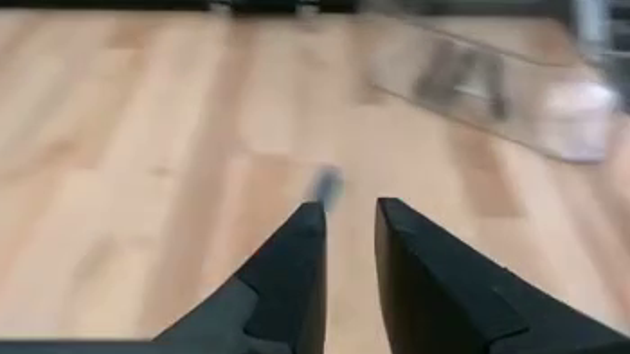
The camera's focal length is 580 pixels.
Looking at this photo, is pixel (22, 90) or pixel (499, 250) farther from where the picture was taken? Pixel (22, 90)
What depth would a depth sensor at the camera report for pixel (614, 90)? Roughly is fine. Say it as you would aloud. Fifty-nine centimetres
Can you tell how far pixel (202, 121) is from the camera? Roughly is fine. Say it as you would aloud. Fifty-three centimetres
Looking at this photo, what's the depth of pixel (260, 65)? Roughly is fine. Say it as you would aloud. Sixty-two centimetres
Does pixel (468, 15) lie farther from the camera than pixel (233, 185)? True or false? True
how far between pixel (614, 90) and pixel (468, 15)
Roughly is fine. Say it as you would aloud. Twenty-one centimetres
